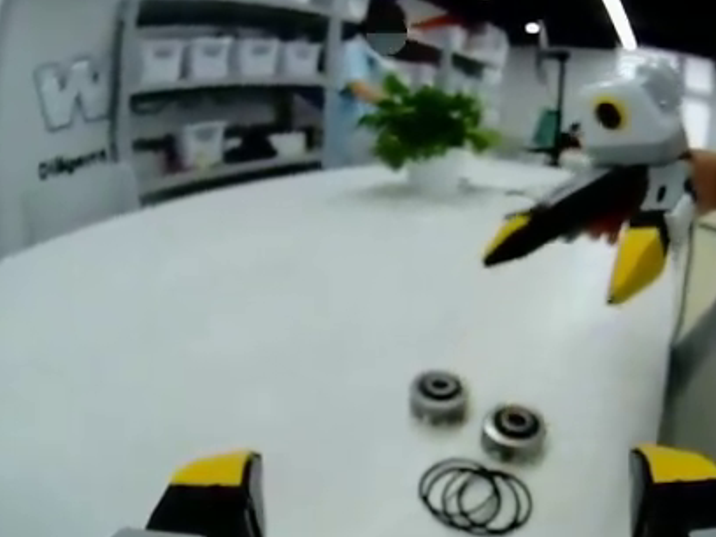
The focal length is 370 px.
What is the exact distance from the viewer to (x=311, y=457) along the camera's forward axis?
0.21 meters

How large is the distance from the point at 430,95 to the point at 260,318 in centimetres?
70.8

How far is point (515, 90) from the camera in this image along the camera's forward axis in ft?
13.88

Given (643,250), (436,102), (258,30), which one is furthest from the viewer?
(258,30)

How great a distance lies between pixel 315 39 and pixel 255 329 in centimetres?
282.8

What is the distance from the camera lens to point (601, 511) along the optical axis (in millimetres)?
145

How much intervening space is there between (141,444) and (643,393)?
1.290 ft

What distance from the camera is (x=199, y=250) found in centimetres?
59.7

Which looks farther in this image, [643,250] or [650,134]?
[650,134]

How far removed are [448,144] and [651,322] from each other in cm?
65.5

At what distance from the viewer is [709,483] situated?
1.98 inches

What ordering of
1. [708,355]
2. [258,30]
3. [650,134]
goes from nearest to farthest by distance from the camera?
[650,134] < [708,355] < [258,30]

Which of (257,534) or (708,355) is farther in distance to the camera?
(708,355)

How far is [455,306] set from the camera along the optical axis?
389mm

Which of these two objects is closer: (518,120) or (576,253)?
(576,253)

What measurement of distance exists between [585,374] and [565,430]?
75 millimetres

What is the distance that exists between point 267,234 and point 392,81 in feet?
1.75

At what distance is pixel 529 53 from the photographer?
3.95 meters

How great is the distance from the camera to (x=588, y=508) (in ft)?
0.49

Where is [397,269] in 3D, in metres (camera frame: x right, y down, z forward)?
(0.052, 0.001, 0.488)

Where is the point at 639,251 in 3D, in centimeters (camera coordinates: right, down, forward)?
(14.7, -1.0, 15.6)

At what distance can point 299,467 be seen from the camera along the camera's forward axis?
206 millimetres

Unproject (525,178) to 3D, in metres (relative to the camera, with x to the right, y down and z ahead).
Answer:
(0.633, -0.358, 1.304)
